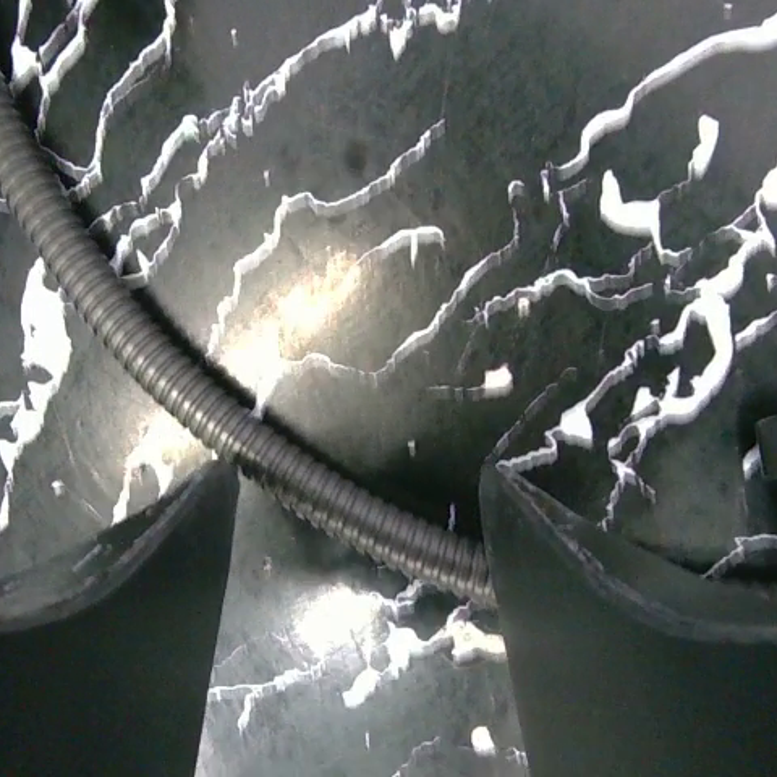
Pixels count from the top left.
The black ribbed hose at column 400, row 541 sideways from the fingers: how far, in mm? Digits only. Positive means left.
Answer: -11
